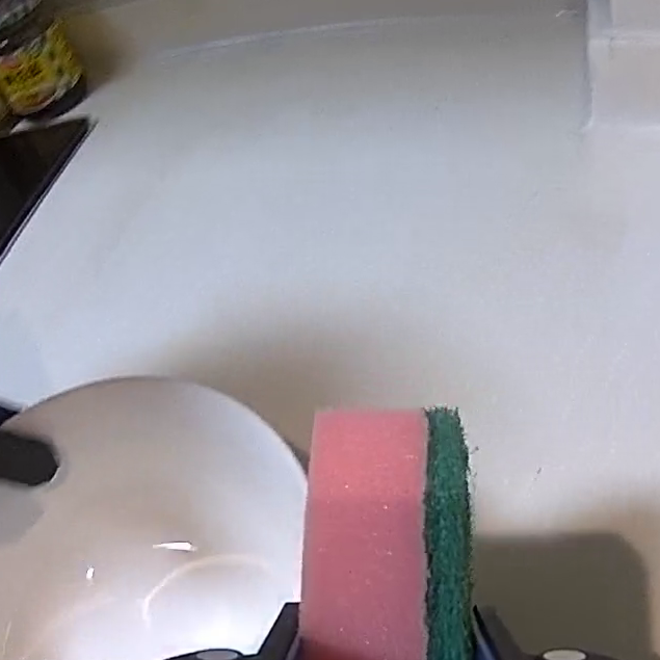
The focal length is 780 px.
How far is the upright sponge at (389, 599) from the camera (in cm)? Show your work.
True size ~ 2.9 cm
Edge pixels: (301, 602), (473, 598)
Apparent size = sqrt((473 - 301)**2 + (602 - 598)**2) = 172 px
Depth = focal length * true size / apparent size = 780 * 2.9 / 172 = 13.2 cm
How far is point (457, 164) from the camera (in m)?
0.383
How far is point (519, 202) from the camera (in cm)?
35.8
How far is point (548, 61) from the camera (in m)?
0.426
